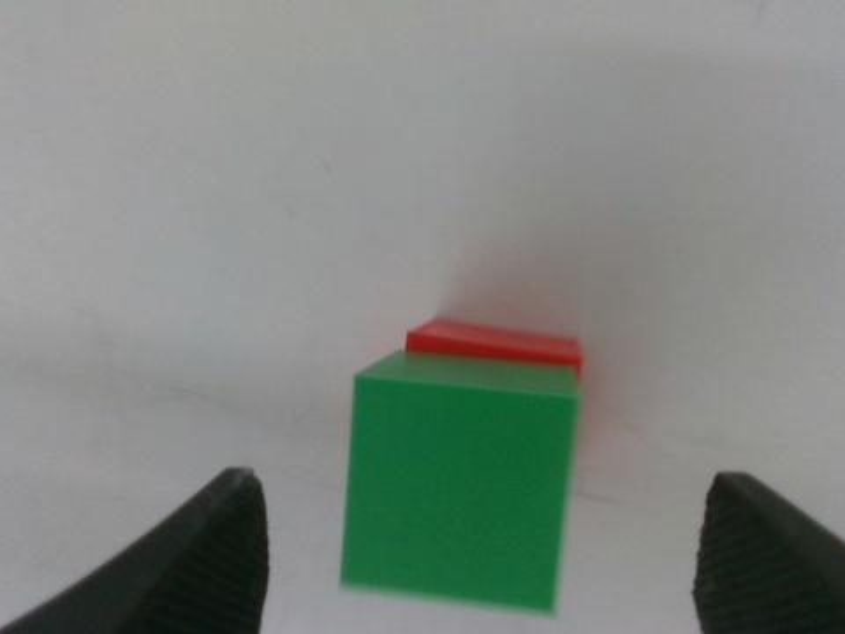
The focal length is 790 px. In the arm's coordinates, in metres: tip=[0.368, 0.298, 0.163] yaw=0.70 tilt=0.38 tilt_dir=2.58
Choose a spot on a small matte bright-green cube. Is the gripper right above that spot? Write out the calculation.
Small matte bright-green cube: at (462, 420)
Going straight down, the gripper lands at: (491, 480)
Offset right in the image ≈ -0.005 m
Offset up in the image ≈ 0.012 m
Image right, in the arm's axes = (cos(yaw), sin(yaw)) = (cos(0.70), sin(0.70)) = (0.765, 0.644)
Image up, in the arm's axes = (-sin(yaw), cos(yaw)) = (-0.644, 0.765)
Move = offset right × image right + offset up × image up = -0.005 × (0.765, 0.644) + 0.012 × (-0.644, 0.765) = (-0.012, 0.006) m
New position = tip + move = (0.368, 0.298) + (-0.012, 0.006) = (0.356, 0.304) m
Length of the move = √((-0.012)² + 0.006²) = 0.013 m
Lined up (within 0.02 m)? 0.013 < 0.02, so yes
